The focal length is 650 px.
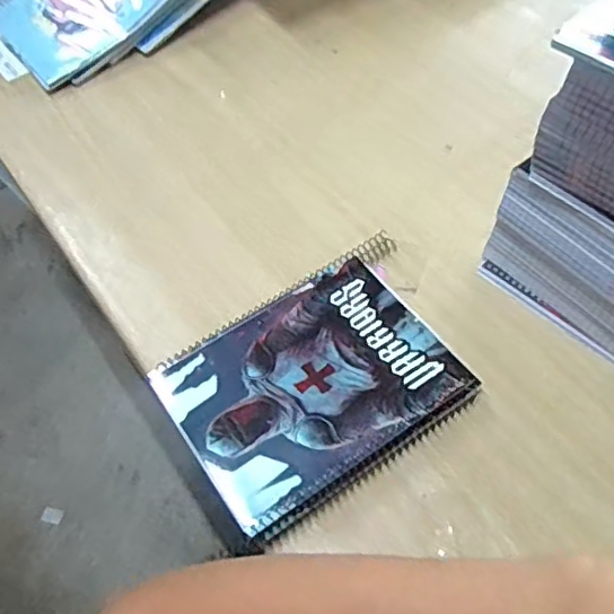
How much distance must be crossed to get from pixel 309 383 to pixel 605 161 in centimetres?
25.7

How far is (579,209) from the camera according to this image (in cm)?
46.2

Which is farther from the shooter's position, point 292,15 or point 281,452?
point 292,15

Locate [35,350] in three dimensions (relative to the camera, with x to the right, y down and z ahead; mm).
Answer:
(-743, 119, 1769)

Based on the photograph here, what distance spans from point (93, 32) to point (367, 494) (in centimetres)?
66.7

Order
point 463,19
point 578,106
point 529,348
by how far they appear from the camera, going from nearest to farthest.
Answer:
point 578,106, point 529,348, point 463,19

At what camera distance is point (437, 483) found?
46.0 centimetres

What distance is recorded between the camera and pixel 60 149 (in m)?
0.71

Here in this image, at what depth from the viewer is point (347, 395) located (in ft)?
1.58

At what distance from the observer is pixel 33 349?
177.5 cm

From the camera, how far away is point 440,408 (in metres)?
0.48

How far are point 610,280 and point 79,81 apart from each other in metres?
0.64

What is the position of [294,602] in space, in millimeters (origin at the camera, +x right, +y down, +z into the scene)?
(-6, 129, 283)

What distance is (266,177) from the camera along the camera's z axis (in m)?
0.67

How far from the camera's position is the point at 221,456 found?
1.512 ft

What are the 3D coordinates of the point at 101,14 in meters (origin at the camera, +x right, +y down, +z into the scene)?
(-0.259, -0.368, 0.813)

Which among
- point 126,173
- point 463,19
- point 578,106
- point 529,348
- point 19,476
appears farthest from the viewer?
point 19,476

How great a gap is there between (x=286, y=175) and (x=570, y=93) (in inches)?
12.53

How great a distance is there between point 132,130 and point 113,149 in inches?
1.32

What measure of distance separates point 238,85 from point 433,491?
526 millimetres

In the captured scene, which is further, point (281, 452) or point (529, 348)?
point (529, 348)

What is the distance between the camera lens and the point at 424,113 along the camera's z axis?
2.250ft

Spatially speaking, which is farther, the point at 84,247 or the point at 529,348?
the point at 84,247
